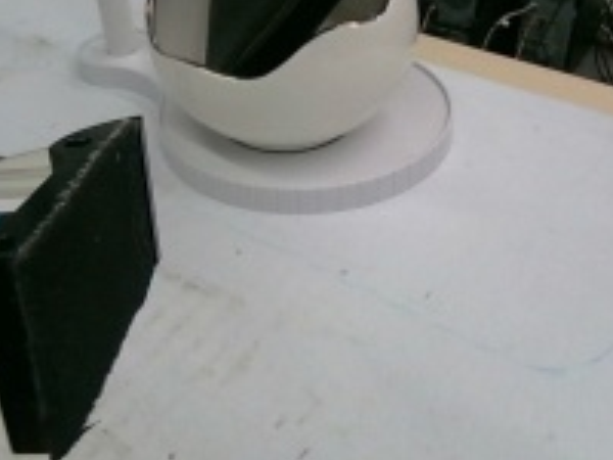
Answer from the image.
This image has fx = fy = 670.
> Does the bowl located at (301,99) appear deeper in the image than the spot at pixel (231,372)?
yes
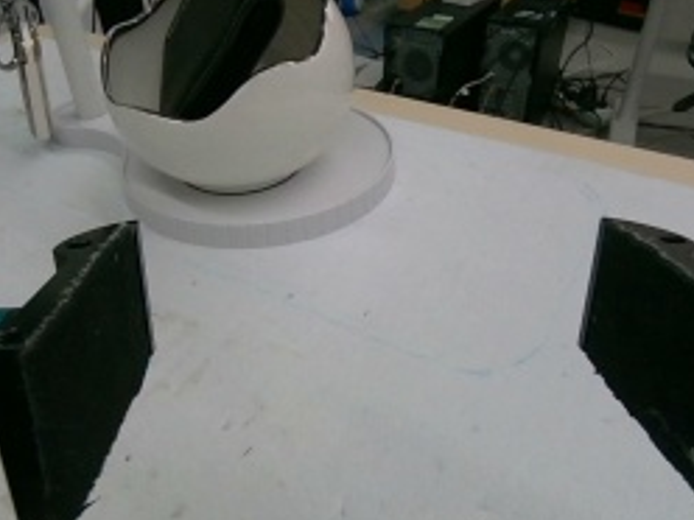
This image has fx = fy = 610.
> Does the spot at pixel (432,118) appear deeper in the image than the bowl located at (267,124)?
yes
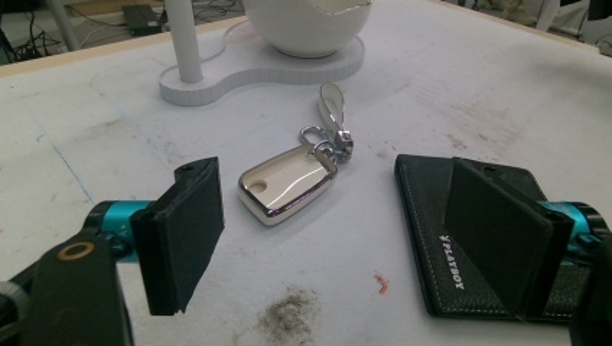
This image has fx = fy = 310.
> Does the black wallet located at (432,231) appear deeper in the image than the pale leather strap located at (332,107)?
no
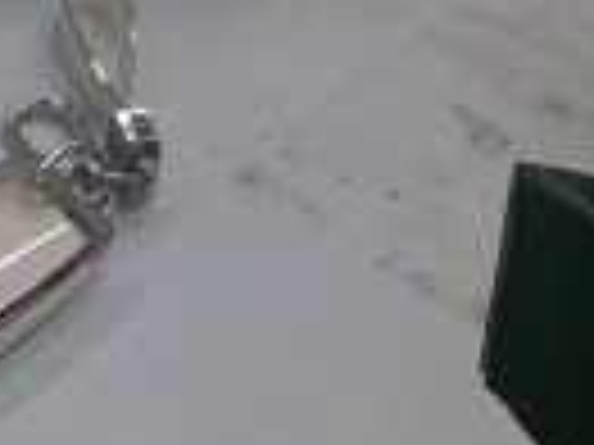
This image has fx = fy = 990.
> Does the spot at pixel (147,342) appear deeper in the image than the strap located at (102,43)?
no
